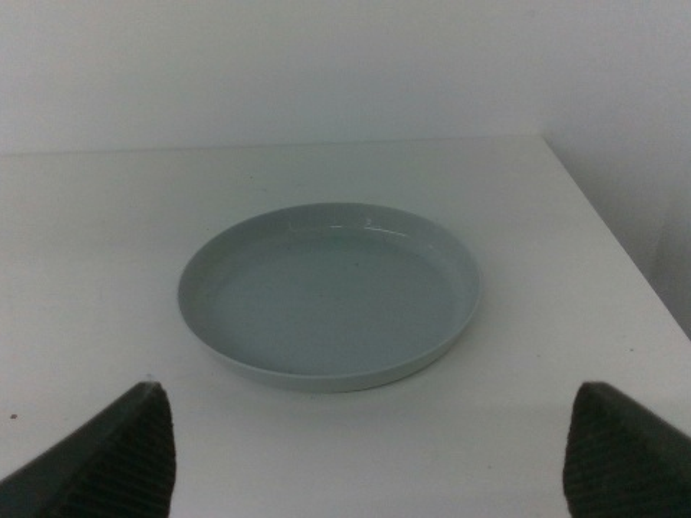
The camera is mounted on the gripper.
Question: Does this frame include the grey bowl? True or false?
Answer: True

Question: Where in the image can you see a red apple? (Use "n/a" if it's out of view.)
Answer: n/a

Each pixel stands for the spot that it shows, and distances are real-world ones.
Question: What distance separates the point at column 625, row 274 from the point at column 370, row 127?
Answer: Roughly 28.3 cm

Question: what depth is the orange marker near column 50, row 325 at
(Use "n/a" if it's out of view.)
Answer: n/a

